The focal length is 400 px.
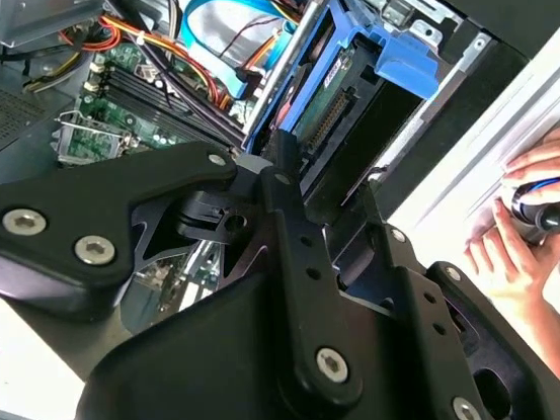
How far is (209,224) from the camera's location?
0.109 m

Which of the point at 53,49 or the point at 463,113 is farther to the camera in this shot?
the point at 53,49

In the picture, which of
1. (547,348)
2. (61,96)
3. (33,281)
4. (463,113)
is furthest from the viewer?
(547,348)

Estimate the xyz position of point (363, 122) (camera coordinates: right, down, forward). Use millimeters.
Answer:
(27, -28, 127)

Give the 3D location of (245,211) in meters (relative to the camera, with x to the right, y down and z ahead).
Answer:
(-0.010, 0.000, 0.113)

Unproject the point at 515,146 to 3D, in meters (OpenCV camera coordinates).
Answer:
(0.239, -0.065, 0.399)

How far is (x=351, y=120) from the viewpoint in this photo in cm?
12.8

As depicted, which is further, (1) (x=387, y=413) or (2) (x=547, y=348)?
(2) (x=547, y=348)

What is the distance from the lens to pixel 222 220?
0.111 metres

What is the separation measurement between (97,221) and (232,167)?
0.150ft

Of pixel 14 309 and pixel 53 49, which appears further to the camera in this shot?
pixel 53 49

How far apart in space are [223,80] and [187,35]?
0.029 metres

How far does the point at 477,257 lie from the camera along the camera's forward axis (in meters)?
0.449

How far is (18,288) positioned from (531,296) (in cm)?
50.8

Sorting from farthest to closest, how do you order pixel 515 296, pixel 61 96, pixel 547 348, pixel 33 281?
pixel 547 348
pixel 515 296
pixel 61 96
pixel 33 281

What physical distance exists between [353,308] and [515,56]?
0.554 feet

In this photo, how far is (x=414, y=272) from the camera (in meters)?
0.100

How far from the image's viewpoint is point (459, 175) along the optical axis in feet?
1.388

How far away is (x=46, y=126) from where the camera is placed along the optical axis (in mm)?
365

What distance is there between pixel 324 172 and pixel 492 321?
0.223 feet

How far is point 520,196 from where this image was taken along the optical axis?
1.322ft

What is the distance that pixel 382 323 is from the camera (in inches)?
3.47

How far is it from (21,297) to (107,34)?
334mm
